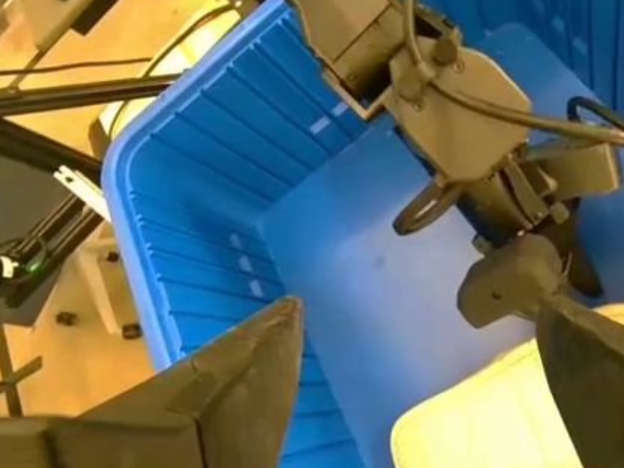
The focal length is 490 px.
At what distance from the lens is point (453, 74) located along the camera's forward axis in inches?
10.22

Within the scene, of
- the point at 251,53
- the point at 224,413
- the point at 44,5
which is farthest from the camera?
the point at 44,5

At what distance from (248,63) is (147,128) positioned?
11.1 centimetres

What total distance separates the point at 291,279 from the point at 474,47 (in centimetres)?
33.6

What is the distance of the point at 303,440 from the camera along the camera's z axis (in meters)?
0.438

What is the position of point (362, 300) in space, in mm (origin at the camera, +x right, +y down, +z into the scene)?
(56, 72, 528)

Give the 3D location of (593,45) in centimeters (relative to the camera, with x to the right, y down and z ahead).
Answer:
(24.5, -16.5, 39.4)

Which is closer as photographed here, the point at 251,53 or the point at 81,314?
the point at 251,53

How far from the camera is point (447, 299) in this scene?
0.478 m

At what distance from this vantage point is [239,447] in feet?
0.239

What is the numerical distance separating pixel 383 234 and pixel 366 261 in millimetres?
35

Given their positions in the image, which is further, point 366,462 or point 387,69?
point 366,462

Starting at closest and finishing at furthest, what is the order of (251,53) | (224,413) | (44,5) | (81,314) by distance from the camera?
(224,413)
(251,53)
(44,5)
(81,314)

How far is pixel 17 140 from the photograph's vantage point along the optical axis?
640 mm

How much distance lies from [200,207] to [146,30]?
2145 mm

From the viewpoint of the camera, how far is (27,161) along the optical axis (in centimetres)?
66.7

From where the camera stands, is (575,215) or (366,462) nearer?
(575,215)

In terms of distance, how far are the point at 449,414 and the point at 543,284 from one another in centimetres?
22.9

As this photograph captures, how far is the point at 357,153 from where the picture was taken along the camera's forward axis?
0.578m

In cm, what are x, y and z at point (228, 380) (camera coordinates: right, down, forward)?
(-1.1, 2.0, 7.0)

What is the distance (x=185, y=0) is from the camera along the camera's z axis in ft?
7.491

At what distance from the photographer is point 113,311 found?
6.988 feet

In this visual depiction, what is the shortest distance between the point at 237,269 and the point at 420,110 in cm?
31.3
